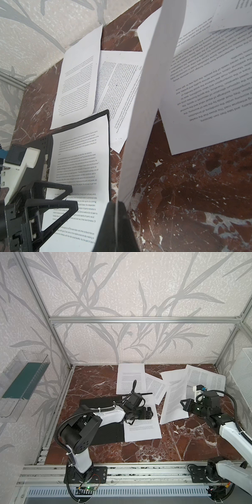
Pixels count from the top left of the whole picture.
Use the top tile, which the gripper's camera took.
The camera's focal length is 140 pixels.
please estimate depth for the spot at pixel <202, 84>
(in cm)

24 cm.

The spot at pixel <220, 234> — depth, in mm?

178 mm.

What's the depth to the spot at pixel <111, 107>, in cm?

33 cm.

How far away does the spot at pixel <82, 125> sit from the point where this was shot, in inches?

14 in.

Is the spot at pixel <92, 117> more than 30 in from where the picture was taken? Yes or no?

No.

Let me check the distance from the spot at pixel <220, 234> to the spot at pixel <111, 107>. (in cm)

26 cm.

